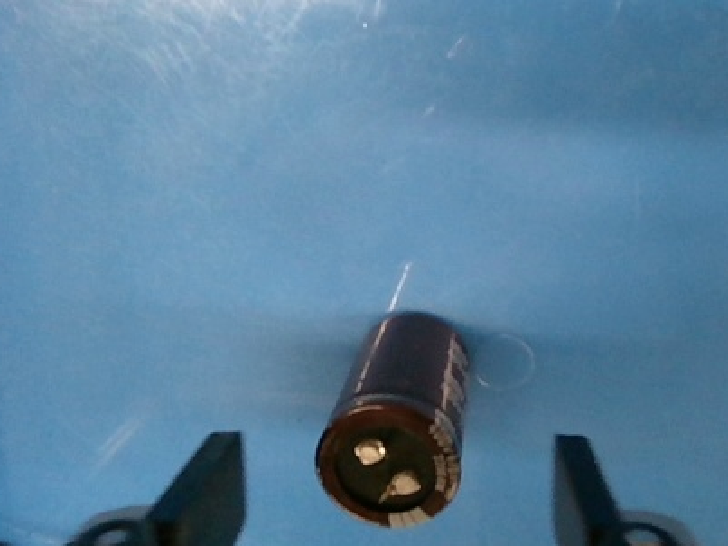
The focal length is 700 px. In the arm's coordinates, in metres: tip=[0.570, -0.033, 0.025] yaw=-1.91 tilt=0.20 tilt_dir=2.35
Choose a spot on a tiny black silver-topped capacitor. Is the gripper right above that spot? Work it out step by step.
Tiny black silver-topped capacitor: at (389, 451)
Spot straight below the gripper: (397, 489)
Offset right in the picture ≈ 0.001 m
Offset up in the picture ≈ 0.021 m
Picture right, in the arm's axes = (cos(yaw), sin(yaw)) = (cos(-1.91), sin(-1.91)) = (-0.333, -0.943)
Picture up, in the arm's axes = (-sin(yaw), cos(yaw)) = (0.943, -0.333)
Move = offset right × picture right + offset up × picture up = 0.001 × (-0.333, -0.943) + 0.021 × (0.943, -0.333) = (0.019, -0.008) m
New position = tip + move = (0.570, -0.033) + (0.019, -0.008) = (0.589, -0.041) m
Distance to move = √(0.019² + (-0.008)²) = 0.021 m
Lined up (within 0.02 m)? 0.021 ≥ 0.02, so no
